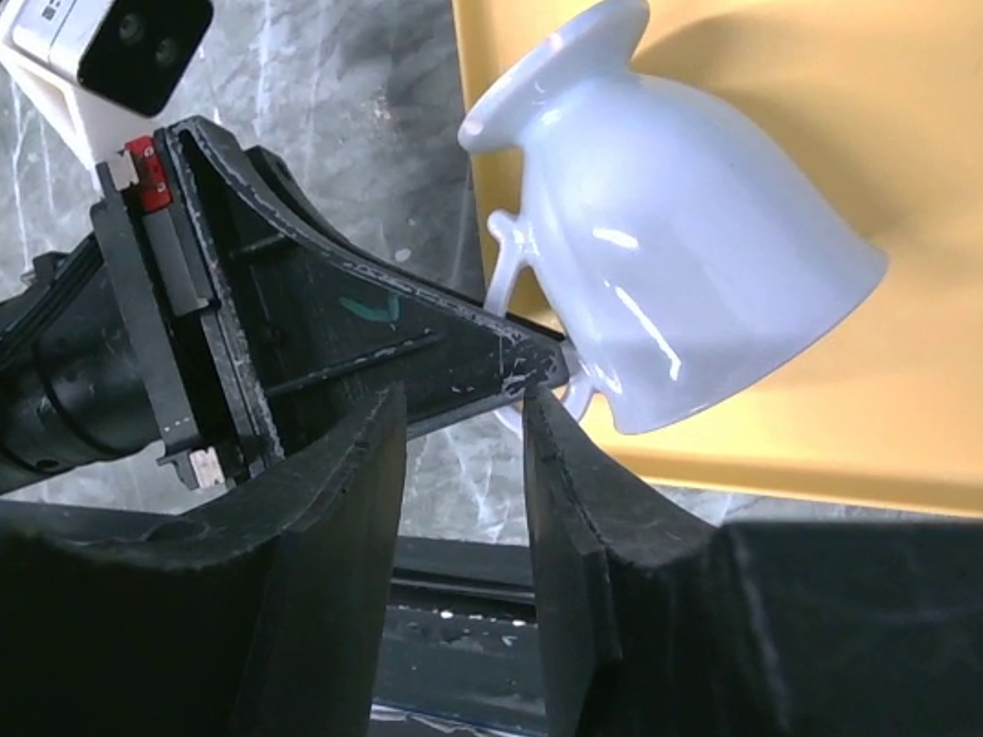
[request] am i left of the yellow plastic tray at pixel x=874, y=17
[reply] Yep
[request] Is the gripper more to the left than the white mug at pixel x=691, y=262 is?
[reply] Yep
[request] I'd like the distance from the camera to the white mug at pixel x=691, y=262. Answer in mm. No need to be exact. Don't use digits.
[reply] One hundred seventy-five millimetres
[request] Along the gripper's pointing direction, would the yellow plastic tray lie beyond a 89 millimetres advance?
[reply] Yep
